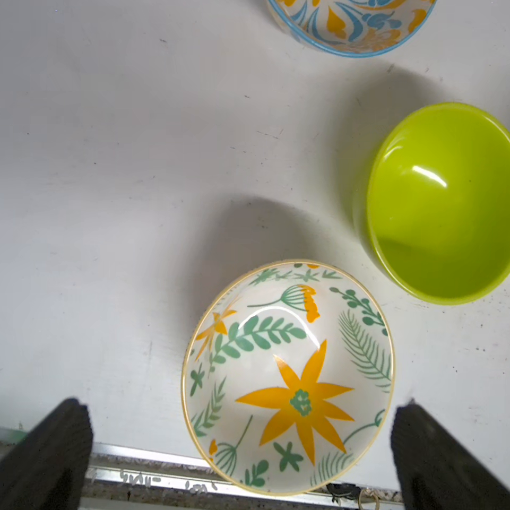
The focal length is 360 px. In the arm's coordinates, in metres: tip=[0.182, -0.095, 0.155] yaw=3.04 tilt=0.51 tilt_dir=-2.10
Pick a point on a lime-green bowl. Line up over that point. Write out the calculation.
Lime-green bowl: at (447, 199)
Where the gripper would land: (207, 318)
Error right in the image ≈ 0.172 m
Error up in the image ≈ 0.059 m
Image right, in the arm's axes = (cos(yaw), sin(yaw)) = (cos(3.04), sin(3.04)) = (-0.995, 0.101)
Image up, in the arm's axes = (-sin(yaw), cos(yaw)) = (-0.101, -0.995)
Move = error right × image right + error up × image up = 0.172 × (-0.995, 0.101) + 0.059 × (-0.101, -0.995) = (-0.177, -0.041) m
Target = tip + move = (0.182, -0.095) + (-0.177, -0.041) = (0.005, -0.136) m
Length of the move = √((-0.177)² + (-0.041)²) = 0.182 m
Lined up already (within 0.02 m)? 0.182 ≥ 0.02, so no
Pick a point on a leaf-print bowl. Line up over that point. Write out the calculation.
Leaf-print bowl: at (288, 362)
Where the gripper would land: (207, 318)
Error right in the image ≈ 0.059 m
Error up in the image ≈ -0.043 m
Image right, in the arm's axes = (cos(yaw), sin(yaw)) = (cos(3.04), sin(3.04)) = (-0.995, 0.101)
Image up, in the arm's axes = (-sin(yaw), cos(yaw)) = (-0.101, -0.995)
Move = error right × image right + error up × image up = 0.059 × (-0.995, 0.101) + (-0.043) × (-0.101, -0.995) = (-0.054, 0.049) m
Target = tip + move = (0.182, -0.095) + (-0.054, 0.049) = (0.128, -0.046) m
Length of the move = √((-0.054)² + 0.049²) = 0.073 m
Lined up already (within 0.02 m)? 0.073 ≥ 0.02, so no
